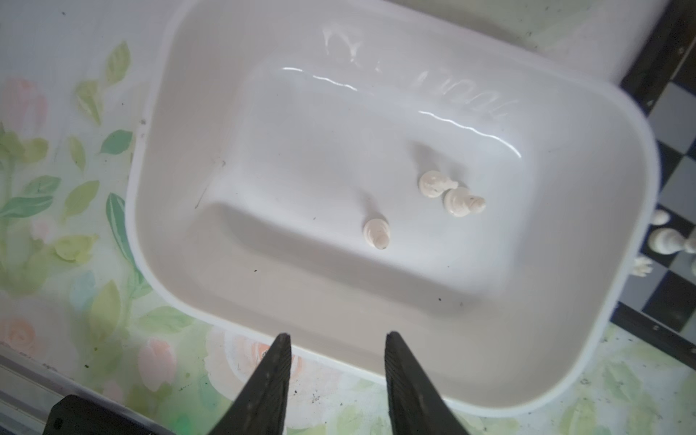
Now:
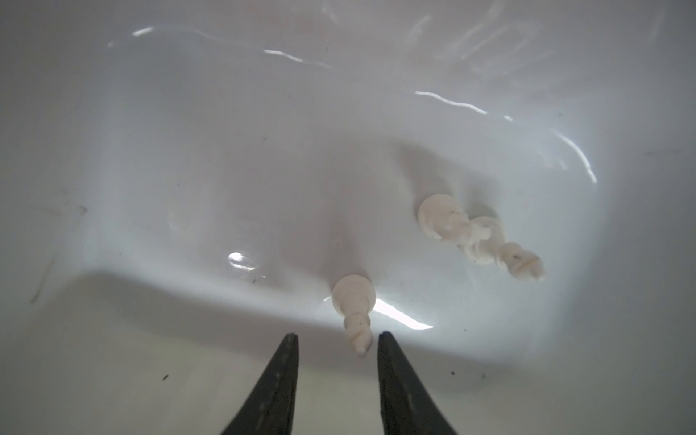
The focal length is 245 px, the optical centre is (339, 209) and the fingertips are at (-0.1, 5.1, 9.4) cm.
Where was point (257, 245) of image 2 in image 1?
[319, 196]
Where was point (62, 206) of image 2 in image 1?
[216, 158]
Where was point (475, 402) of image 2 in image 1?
[456, 323]
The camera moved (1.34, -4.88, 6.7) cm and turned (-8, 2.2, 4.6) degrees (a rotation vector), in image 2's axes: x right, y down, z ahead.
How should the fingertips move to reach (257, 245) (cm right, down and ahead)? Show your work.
Match in image 1: (319, 196)
Lens distortion: small
Corrected for the turn = (319, 196) rotated by (8, -2.2, -4.6) degrees = (307, 163)
Parallax in y = 163 - 245 = -82 px
Pixels from centre = 163 - 209 = -46 px
Depth = (focal length * move down - pixels from centre * move ahead) / parallax = (245 * (-4.88) - (-46) * 6.7) / (-82) = (-1195.6 - (-308.2)) / (-82) = -887.4 / (-82) = 10.8 cm
Right of the camera = (x - centre x) * depth / focal length = (257 - 339) * 10.8 / 245 = -3.6 cm
Down from the camera = (y - centre y) * depth / focal length = (245 - 209) * 10.8 / 245 = 1.6 cm
From the fingertips = (right, down, depth) - fingertips = (-3.6, 1.6, 10.8) - (-0.1, 5.1, 9.4) = (-3.5, -3.5, 1.4) cm
Would the fingertips close on that exact spot? no
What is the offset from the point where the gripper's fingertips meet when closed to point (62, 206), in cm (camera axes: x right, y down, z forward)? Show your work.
Match in image 1: (216, 158)
Lens distortion: small
Corrected for the turn = (216, 158) rotated by (8, -2.2, -4.6) degrees = (194, 131)
Parallax in x = 194 - 62 = 132 px
Pixels from centre = 194 - 339 = -145 px
Depth = (focal length * move right - pixels from centre * move ahead) / parallax = (245 * 1.34 - (-145) * 6.7) / 132 = (328.3 - (-971.5)) / 132 = 1299.8 / 132 = 9.8 cm
Right of the camera = (x - centre x) * depth / focal length = (62 - 339) * 9.8 / 245 = -11.1 cm
Down from the camera = (y - centre y) * depth / focal length = (206 - 209) * 9.8 / 245 = -0.1 cm
From the fingertips = (right, down, depth) - fingertips = (-11.1, -0.1, 9.8) - (-0.1, 5.1, 9.4) = (-11.0, -5.2, 0.4) cm
Would the fingertips close on that exact spot? no
